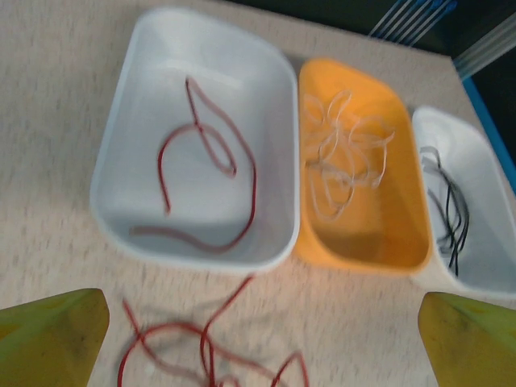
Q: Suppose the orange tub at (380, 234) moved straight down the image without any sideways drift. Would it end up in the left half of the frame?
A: No
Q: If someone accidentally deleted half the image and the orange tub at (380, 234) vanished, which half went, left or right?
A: Right
